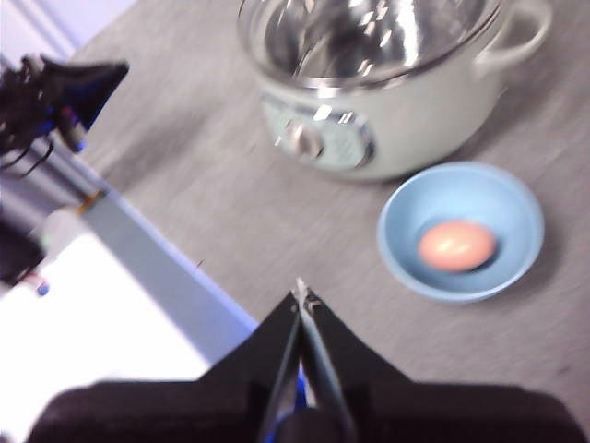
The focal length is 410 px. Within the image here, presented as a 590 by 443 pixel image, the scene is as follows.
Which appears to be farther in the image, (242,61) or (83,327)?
(242,61)

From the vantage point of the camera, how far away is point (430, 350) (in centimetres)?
34.5

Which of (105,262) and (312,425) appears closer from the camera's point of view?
(312,425)

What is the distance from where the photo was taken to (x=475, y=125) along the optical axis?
1.290 feet

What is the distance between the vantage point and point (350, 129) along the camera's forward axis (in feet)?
1.152

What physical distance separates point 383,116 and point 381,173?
0.240 feet

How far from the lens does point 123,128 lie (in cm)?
61.2

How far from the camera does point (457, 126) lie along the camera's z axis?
0.375 m

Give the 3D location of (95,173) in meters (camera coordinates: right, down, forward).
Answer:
(-0.287, -0.064, 0.579)

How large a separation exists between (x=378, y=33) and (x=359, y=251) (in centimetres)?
25.3

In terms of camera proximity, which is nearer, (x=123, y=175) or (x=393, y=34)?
(x=393, y=34)

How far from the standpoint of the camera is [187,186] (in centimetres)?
51.8

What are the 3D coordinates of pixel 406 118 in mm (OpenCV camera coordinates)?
(86, -84, 346)

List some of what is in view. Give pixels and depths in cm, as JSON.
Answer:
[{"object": "plate", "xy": [406, 259], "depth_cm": 36.7}, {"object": "brown egg", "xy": [456, 245], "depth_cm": 34.7}, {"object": "steamer", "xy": [396, 121], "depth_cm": 34.7}]

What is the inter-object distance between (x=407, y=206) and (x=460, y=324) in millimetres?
110

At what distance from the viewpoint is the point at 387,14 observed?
0.458 metres

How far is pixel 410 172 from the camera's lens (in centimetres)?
41.1

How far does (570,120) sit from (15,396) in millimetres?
635
